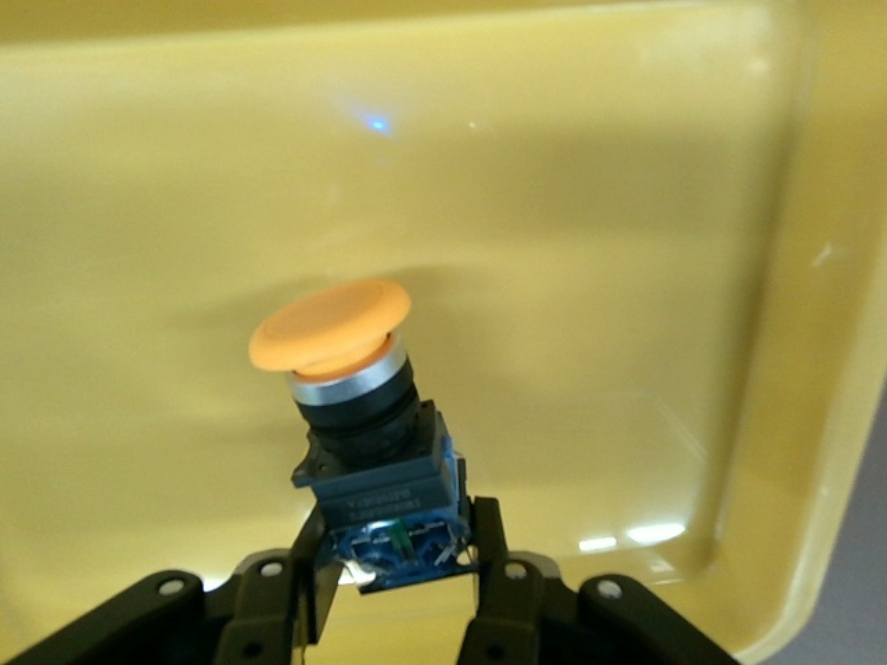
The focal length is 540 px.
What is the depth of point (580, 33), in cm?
14.0
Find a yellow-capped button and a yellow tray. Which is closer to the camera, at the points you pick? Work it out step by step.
Yellow-capped button: pixel (330, 331), depth ≈ 11.9 cm
Yellow tray: pixel (624, 200), depth ≈ 15.9 cm
Comparison: 11.9 < 15.9
Closer to the camera: yellow-capped button
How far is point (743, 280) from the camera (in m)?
0.173
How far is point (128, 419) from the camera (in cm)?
17.5
